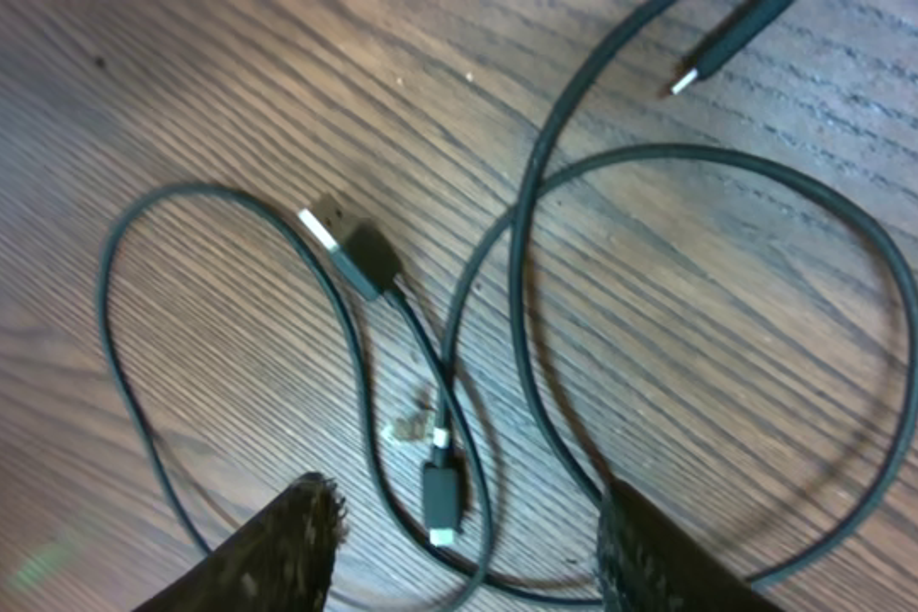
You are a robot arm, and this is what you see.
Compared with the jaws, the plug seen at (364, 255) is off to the left.
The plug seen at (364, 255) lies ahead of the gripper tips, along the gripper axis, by 2.8 inches.
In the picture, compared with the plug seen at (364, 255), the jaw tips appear lower.
